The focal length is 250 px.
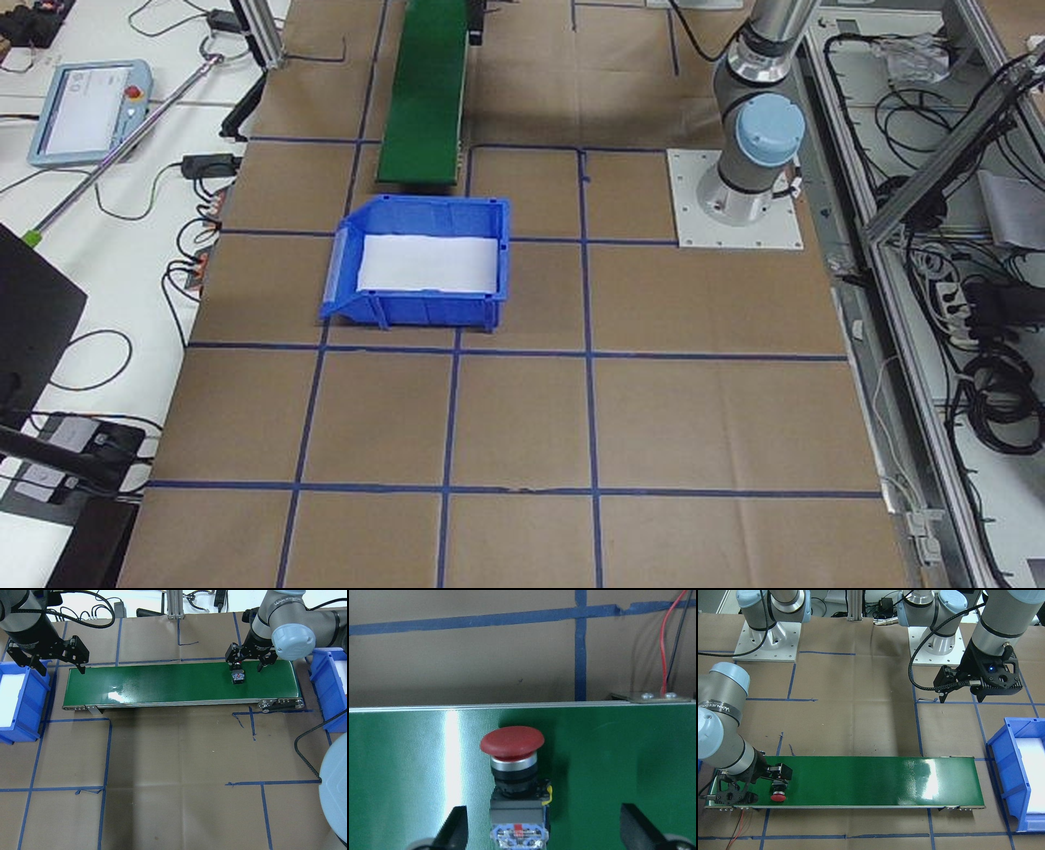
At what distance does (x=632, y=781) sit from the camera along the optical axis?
17.0cm

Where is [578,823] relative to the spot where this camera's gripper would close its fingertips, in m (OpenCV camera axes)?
(0.027, 0.015, 0.020)

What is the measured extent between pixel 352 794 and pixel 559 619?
0.748ft

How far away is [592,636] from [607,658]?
24mm

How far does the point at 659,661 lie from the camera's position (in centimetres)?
21.9

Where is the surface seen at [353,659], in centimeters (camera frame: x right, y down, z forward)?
(-17.6, -6.0, 25.5)

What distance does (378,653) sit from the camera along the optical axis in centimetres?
25.1

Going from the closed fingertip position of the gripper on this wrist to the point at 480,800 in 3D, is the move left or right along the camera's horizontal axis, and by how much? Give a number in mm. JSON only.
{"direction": "left", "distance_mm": 44}

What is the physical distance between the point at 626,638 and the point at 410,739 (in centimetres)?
19.6

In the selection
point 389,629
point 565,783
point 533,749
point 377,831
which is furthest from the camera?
point 389,629

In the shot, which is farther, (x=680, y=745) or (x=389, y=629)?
(x=389, y=629)

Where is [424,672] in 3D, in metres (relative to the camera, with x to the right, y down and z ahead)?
(-0.101, -0.045, 0.248)

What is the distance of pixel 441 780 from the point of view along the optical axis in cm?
18.8

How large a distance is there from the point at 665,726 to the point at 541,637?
0.128 metres

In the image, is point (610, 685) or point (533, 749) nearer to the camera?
point (533, 749)

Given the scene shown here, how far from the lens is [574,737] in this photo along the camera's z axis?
0.558 feet

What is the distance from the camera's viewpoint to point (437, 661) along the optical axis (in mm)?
244

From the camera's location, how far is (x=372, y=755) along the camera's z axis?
0.634ft

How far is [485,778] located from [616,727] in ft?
0.323

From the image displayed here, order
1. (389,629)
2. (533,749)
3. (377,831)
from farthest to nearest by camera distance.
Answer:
(389,629) > (377,831) > (533,749)

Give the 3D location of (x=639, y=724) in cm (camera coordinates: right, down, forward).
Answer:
(7.4, 0.4, 16.3)

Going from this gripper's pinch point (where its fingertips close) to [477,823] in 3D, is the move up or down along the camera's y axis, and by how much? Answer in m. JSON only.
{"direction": "down", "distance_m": 0.020}

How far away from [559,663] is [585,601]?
57mm

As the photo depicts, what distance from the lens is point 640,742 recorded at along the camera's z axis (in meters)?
0.165

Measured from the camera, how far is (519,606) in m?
0.226

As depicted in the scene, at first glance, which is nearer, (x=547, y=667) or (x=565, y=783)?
(x=565, y=783)

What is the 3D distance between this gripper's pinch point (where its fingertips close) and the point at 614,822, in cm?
5.6
